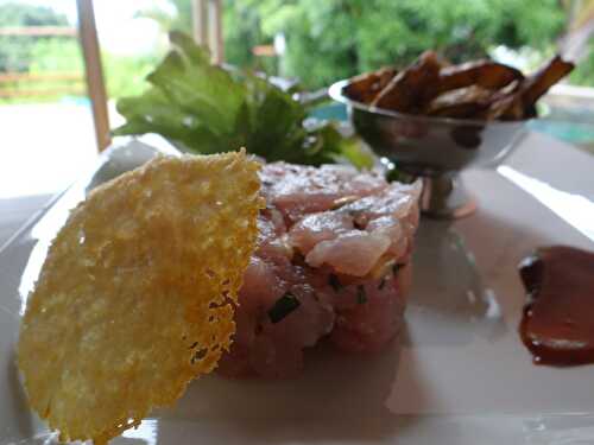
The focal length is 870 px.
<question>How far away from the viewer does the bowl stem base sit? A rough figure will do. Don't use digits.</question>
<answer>fifteen inches</answer>
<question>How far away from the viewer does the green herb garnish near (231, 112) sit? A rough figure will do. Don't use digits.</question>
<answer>fifteen inches</answer>
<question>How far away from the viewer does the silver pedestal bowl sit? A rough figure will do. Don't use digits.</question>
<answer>fourteen inches</answer>
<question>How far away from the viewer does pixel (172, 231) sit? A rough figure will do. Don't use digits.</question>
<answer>ten inches</answer>
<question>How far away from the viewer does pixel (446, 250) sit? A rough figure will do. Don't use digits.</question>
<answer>fourteen inches</answer>
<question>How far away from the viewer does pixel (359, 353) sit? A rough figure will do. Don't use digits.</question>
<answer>eleven inches</answer>
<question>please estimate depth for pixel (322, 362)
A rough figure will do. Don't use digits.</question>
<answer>eleven inches</answer>
